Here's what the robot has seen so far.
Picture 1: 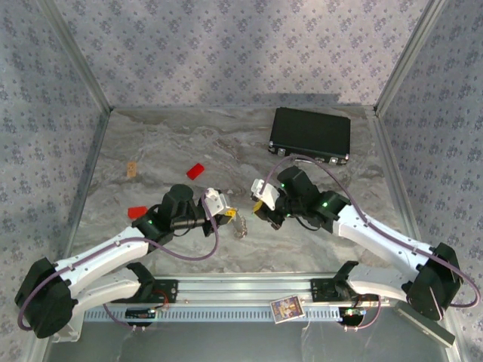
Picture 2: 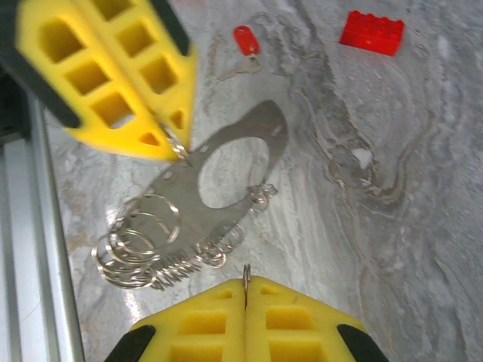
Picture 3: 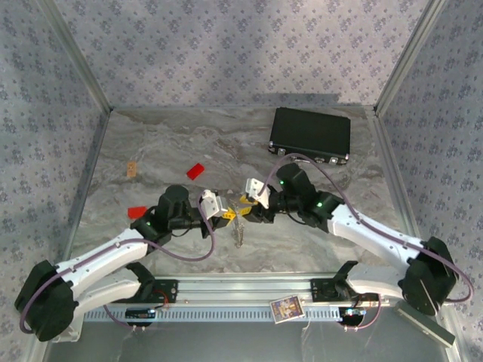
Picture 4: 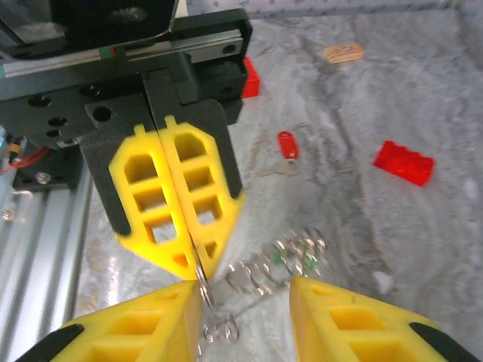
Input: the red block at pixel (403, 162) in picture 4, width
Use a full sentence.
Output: The physical width of the red block at pixel (403, 162) in picture 4 comes out to 3.4 cm.
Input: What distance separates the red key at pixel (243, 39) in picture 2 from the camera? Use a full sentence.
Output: From the lens, the red key at pixel (243, 39) in picture 2 is about 34.8 cm away.
